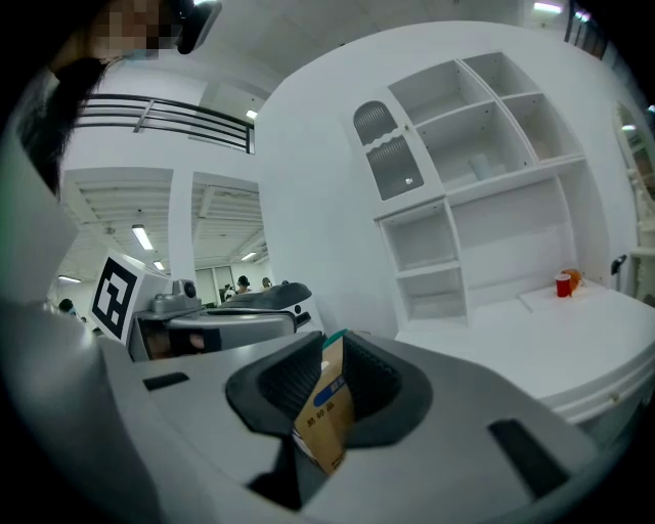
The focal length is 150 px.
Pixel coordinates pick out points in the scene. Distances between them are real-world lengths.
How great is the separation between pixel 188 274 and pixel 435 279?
1725 mm

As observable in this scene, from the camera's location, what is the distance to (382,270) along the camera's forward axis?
891 mm

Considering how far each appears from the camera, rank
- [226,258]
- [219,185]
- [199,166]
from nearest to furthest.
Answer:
[199,166] < [219,185] < [226,258]

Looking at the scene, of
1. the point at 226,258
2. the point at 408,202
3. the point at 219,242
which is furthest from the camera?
the point at 226,258

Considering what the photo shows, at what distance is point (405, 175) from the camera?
0.53 m

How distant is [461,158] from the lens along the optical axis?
1.785ft

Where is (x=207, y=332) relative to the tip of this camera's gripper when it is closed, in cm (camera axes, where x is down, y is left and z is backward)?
(0.3, 8.8, 1.1)

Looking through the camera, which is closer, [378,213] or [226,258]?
[378,213]

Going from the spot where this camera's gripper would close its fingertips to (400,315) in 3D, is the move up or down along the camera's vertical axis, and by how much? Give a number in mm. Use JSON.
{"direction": "down", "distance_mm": 192}

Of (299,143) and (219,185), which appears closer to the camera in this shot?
(299,143)

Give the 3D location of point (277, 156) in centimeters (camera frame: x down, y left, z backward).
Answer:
(-111.4, 56.1, -143.5)

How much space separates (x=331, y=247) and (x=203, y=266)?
6255 mm

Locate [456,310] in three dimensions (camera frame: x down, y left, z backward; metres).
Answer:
(0.232, -0.576, -0.569)

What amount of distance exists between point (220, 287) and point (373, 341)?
6.92 meters

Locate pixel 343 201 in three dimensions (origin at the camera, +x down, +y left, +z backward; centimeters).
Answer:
(-39.8, -9.0, -100.9)

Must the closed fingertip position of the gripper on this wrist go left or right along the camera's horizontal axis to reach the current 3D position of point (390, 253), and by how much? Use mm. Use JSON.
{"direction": "right", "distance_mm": 259}

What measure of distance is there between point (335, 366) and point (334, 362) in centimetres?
3.5

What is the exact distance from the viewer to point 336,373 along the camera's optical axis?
59.9cm

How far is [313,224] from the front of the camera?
3.941 ft

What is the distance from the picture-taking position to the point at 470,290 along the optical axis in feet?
1.96

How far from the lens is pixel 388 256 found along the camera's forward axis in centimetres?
62.3

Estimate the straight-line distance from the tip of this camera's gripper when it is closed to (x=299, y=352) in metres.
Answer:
0.03

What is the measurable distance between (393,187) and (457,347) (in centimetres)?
62.8

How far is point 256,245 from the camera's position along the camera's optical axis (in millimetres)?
4637

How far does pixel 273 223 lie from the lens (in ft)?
5.13

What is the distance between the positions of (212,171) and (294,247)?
1.29 m

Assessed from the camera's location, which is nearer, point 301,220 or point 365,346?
point 365,346
